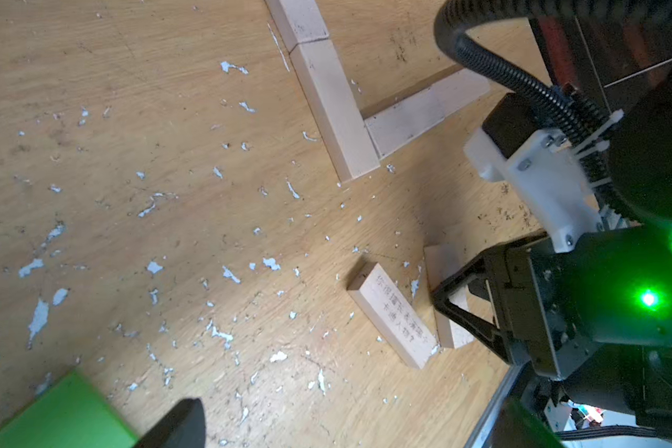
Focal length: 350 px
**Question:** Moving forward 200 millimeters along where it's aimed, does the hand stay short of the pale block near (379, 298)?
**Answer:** No.

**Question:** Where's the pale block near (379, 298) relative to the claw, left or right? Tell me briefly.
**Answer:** The pale block near (379, 298) lies to the gripper's right.

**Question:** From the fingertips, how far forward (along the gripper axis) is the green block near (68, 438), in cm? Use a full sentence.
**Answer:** The fingertips would come level with the green block near (68, 438) after a forward move of 2.2 centimeters.

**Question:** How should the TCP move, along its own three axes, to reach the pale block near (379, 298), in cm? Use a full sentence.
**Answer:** It's 2.7 centimeters right, 6.3 centimeters down and 12.3 centimeters forward in the gripper's frame.

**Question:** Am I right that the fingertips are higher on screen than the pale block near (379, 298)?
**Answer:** No.

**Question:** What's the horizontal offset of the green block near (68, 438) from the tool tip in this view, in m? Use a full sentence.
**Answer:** The lateral move that lines the hand up with the green block near (68, 438) is 0.104 meters left.

